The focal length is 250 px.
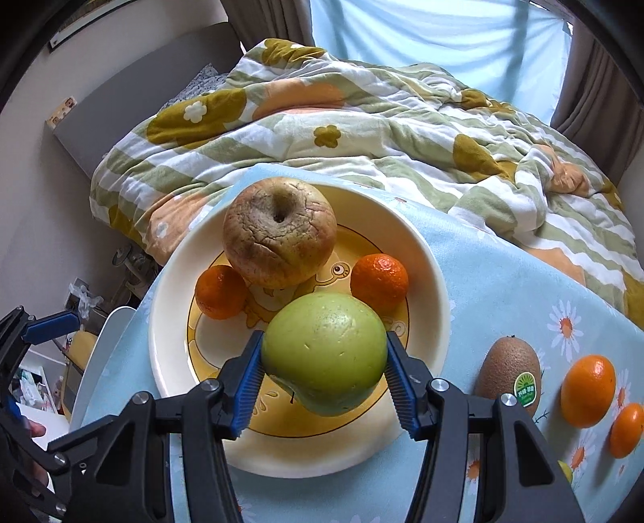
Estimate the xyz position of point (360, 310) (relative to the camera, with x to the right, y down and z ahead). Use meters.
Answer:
(0.015, 0.014, 0.096)

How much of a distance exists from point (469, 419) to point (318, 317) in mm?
67

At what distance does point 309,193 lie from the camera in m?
0.140

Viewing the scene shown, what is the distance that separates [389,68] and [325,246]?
1.089m

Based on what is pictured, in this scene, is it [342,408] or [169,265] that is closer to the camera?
[342,408]

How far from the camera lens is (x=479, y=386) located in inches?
4.72

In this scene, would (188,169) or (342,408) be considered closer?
(342,408)

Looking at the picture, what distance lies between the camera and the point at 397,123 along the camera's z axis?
49.6cm

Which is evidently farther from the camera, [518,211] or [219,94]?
[219,94]

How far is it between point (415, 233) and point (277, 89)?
667 mm

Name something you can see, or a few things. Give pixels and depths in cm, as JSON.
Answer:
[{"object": "kiwi", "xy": [510, 371], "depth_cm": 10.4}, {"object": "blue daisy-print cloth", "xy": [502, 274], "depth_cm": 16.4}, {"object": "rumpled striped quilt", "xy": [362, 133], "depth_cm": 49.8}, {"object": "plate", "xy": [169, 362], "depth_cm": 14.1}, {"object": "large wrinkled brownish apple", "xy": [279, 231], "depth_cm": 12.9}, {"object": "small mandarin", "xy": [220, 291], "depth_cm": 14.6}]

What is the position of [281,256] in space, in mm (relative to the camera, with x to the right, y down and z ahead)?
(-21, -10, 128)

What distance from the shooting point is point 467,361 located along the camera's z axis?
0.141 metres

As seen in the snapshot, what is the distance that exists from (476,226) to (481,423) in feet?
1.084

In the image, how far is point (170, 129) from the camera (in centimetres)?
55.7

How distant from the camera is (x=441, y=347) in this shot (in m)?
0.116

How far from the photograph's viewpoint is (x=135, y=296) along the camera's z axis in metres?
1.043

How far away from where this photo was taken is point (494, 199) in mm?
323
